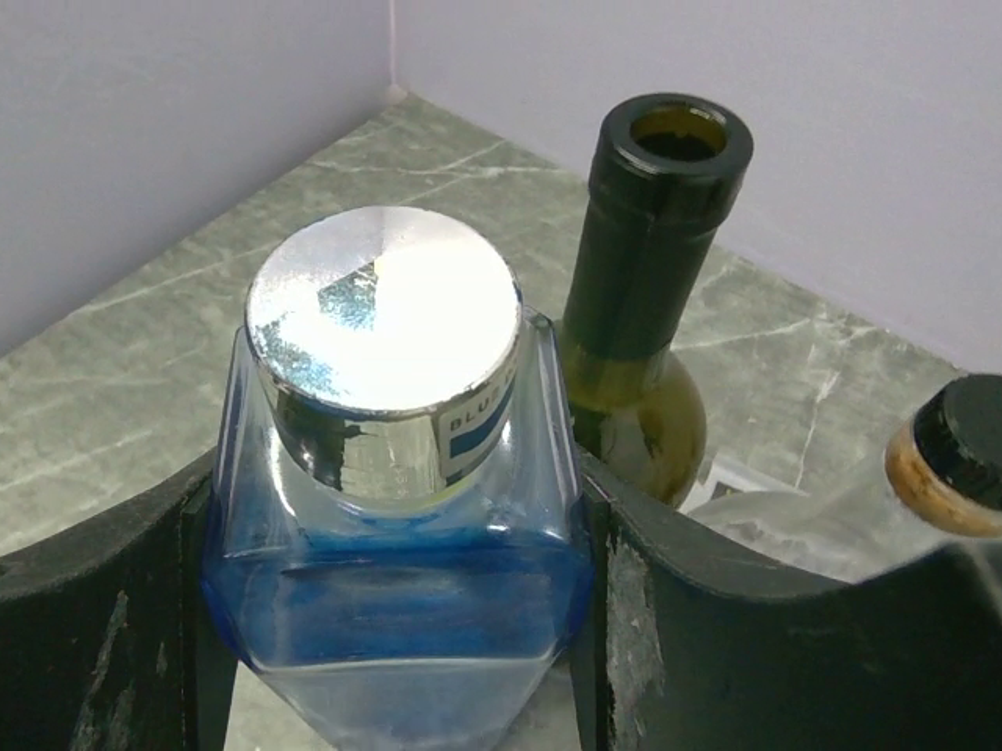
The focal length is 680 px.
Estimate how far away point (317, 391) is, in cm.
8.0
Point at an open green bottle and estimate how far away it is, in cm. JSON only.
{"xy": [650, 219], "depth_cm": 13.7}
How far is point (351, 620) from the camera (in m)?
0.102
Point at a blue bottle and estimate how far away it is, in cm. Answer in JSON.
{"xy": [395, 532], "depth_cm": 9.9}
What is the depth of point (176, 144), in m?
0.527
